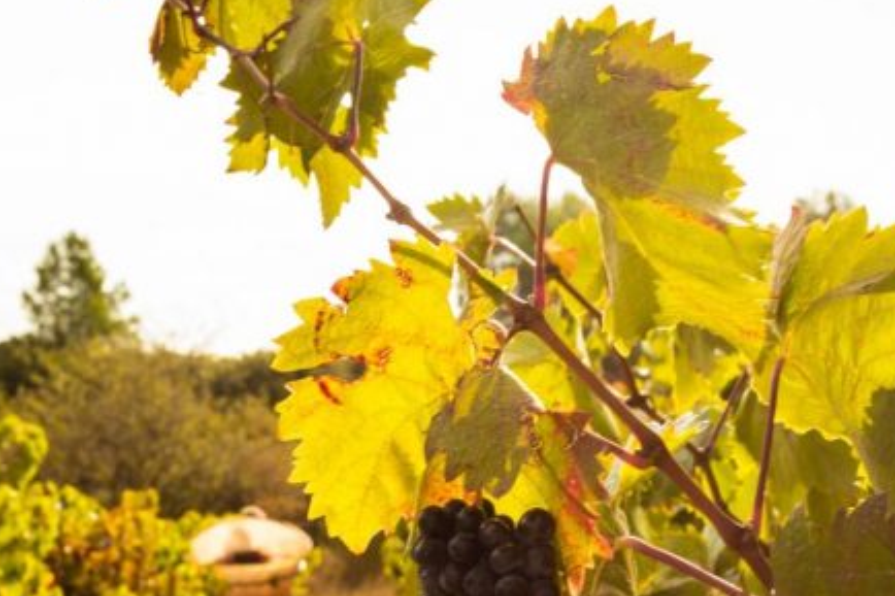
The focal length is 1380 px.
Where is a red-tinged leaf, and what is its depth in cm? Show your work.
Position in the image: (374, 390)
Edge pixels: (337, 535), (415, 242)
Size in pixels = √((415 − 337)² + (535 − 242)²) = 303 px
Physical size ≈ 15.3 cm
Depth = focal length × physical size ÷ size in pixels = 1380 × 15.3 ÷ 303 = 69.7 cm
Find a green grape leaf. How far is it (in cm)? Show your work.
Position in the image: (648, 174)
Edge pixels: (578, 21), (747, 351)
Size in pixels = √((747 − 578)² + (351 − 21)²) = 371 px
Physical size ≈ 18.4 cm
Depth = focal length × physical size ÷ size in pixels = 1380 × 18.4 ÷ 371 = 68.4 cm
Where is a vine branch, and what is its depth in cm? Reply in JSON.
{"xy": [479, 273], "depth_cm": 66.8}
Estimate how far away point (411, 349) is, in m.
0.69
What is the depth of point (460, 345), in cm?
68.4
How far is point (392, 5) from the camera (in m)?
0.73
